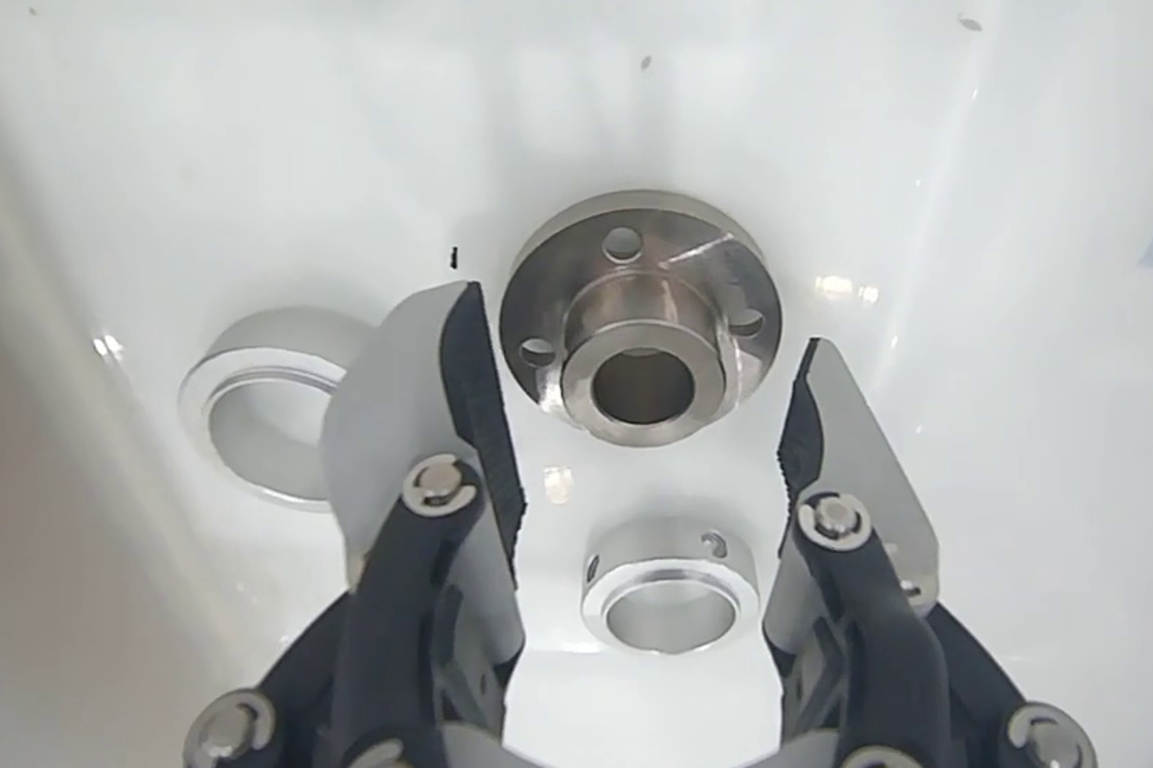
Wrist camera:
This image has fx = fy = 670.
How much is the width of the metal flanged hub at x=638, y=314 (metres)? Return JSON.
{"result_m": 0.054}
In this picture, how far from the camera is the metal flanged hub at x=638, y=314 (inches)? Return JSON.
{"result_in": 4.5}
